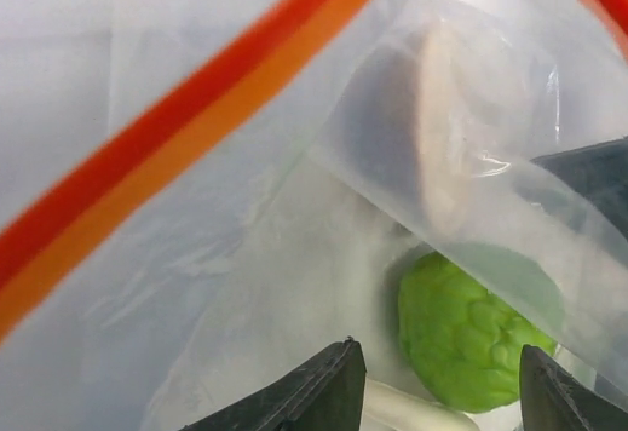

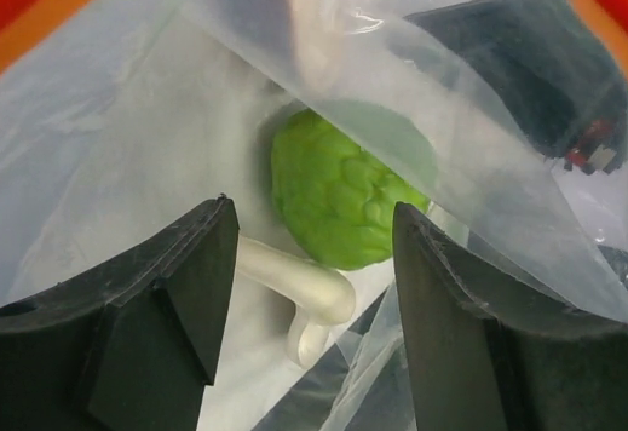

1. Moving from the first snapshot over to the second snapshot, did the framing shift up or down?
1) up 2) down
2
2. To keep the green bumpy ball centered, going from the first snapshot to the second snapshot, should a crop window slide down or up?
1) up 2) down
1
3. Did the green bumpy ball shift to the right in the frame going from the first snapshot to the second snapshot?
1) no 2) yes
1
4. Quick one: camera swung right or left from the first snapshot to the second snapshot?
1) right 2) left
1
